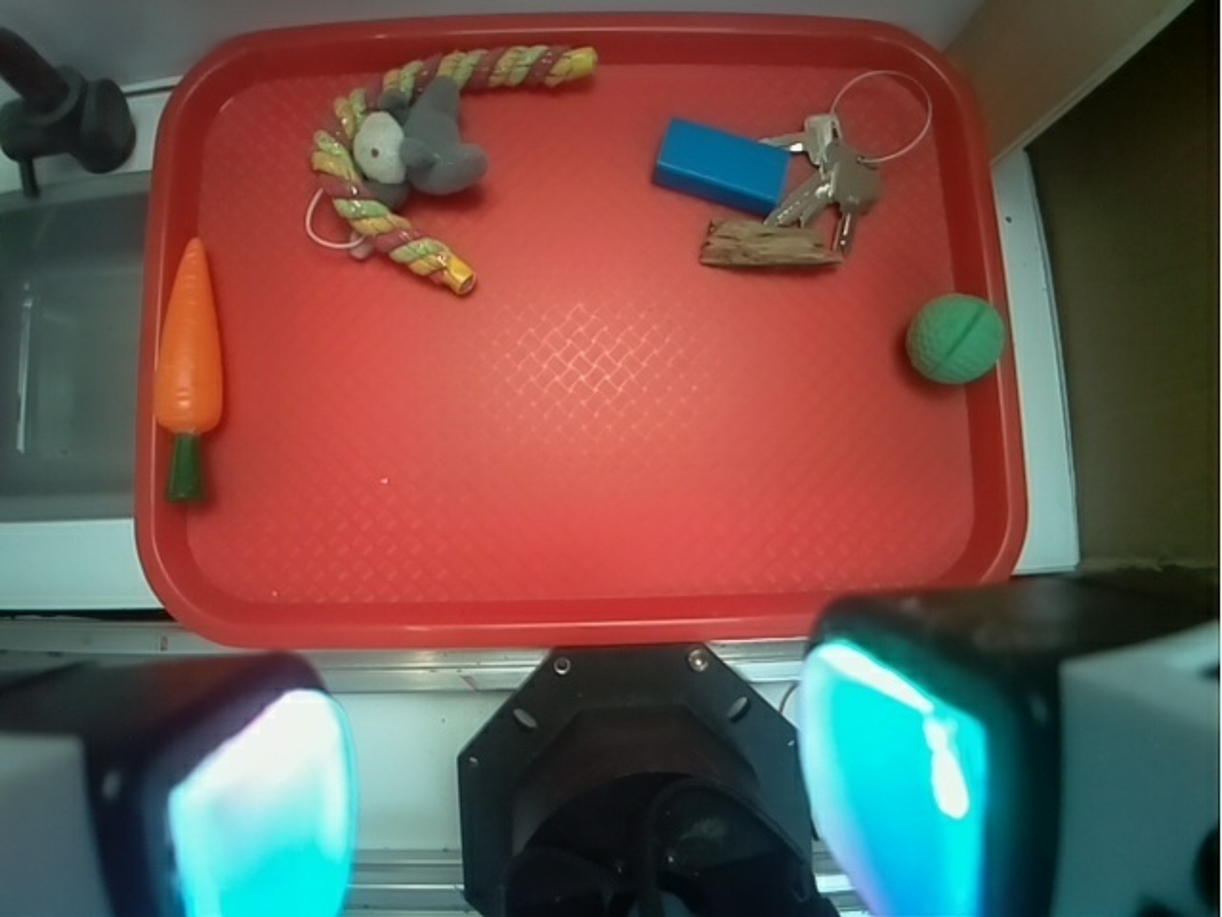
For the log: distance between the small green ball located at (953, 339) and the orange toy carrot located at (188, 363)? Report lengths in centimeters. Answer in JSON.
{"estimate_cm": 35.1}
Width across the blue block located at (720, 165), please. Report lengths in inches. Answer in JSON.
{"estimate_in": 1.4}
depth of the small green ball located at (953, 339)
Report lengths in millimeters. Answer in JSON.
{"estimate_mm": 287}
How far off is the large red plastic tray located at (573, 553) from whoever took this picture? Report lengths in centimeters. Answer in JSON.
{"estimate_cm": 29.5}
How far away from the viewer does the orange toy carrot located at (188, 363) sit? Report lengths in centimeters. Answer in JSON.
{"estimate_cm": 27.5}
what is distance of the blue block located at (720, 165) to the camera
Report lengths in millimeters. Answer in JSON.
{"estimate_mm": 302}
